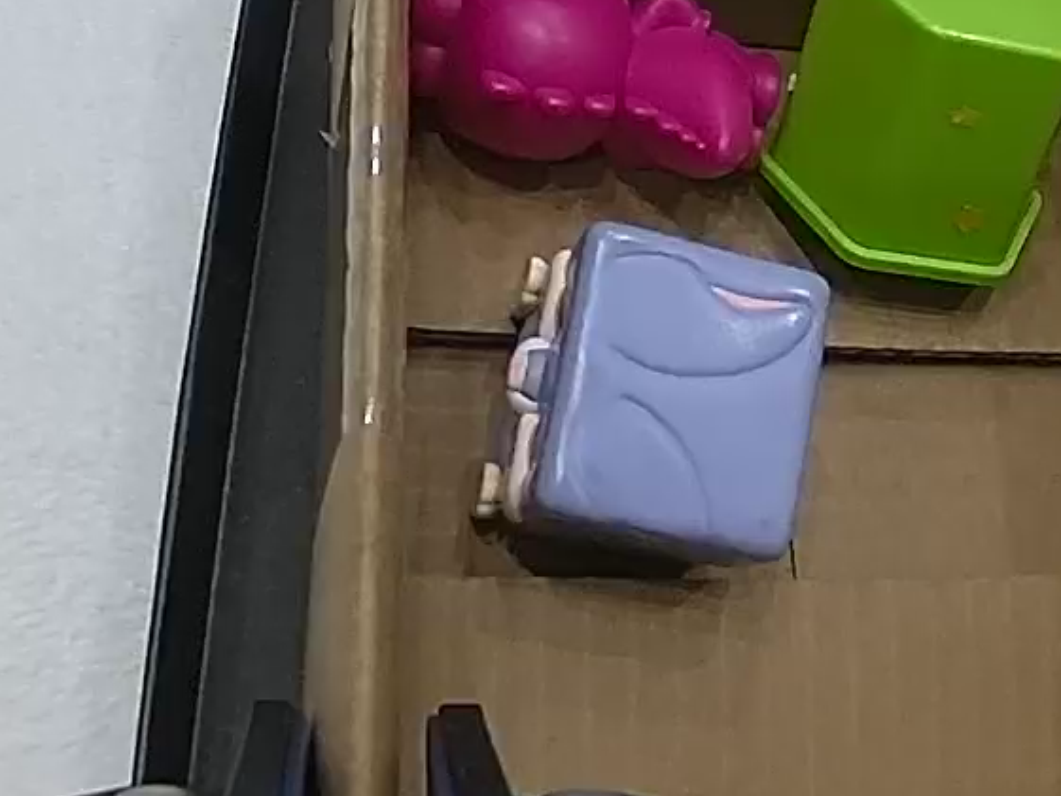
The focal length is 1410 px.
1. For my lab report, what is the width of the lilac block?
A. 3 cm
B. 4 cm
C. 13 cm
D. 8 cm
B. 4 cm
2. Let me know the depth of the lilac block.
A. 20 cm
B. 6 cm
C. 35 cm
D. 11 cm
A. 20 cm
